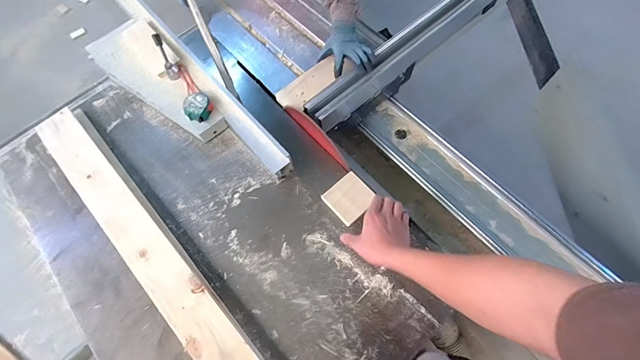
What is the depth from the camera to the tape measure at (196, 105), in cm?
79.6
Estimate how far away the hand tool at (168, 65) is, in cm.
83.7
